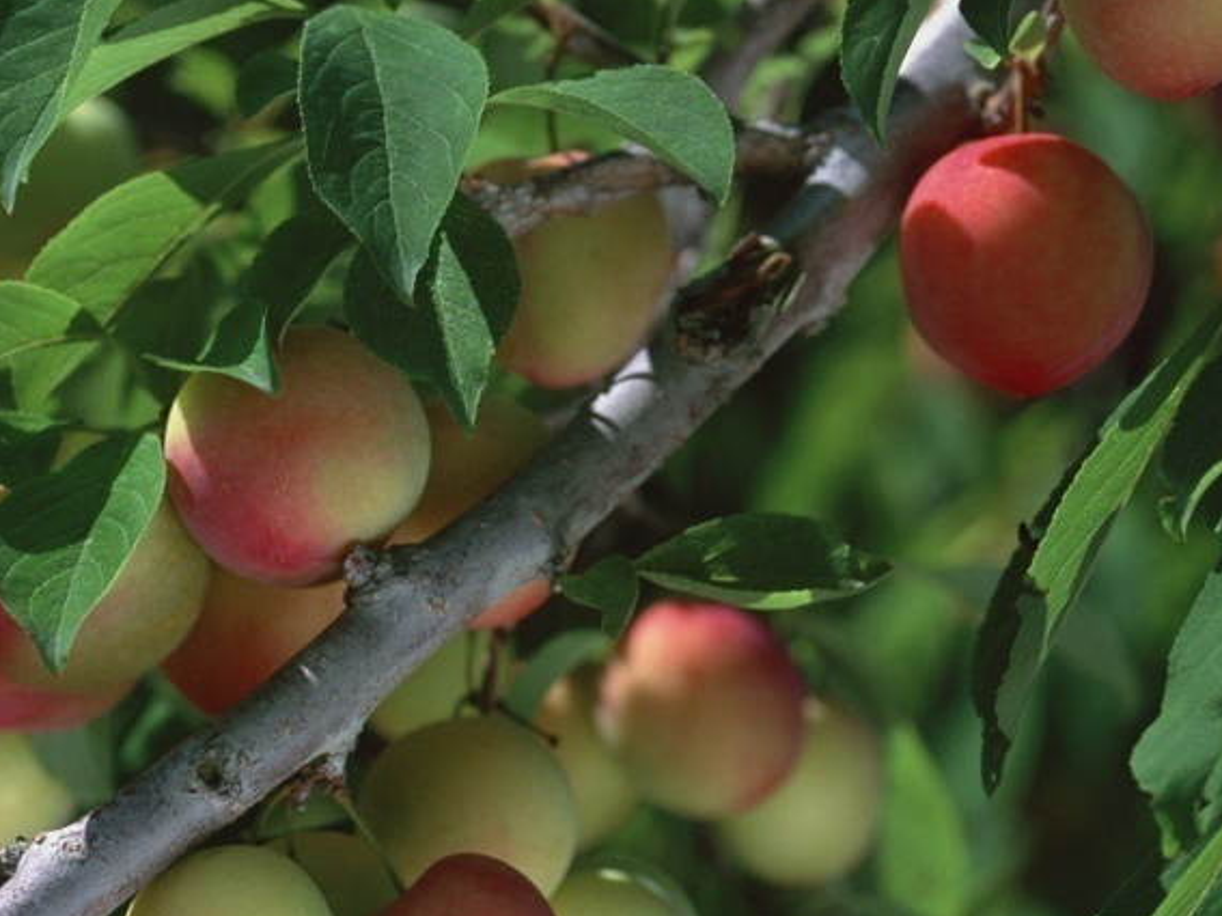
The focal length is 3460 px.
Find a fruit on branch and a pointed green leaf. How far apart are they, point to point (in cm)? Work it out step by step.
Fruit on branch: pixel (296, 458), depth: about 56.3 cm
Pointed green leaf: pixel (50, 31), depth: about 53.8 cm
Gap across the image: about 7.6 cm
Depth gap = 56.3 - 53.8 = 2.5 cm
Distance = sqrt(gap across the image^2 + depth gap^2) = sqrt(7.6^2 + 2.5^2) = 8.0 cm
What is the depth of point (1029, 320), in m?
0.603
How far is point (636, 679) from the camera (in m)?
0.729
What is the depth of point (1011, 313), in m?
0.602
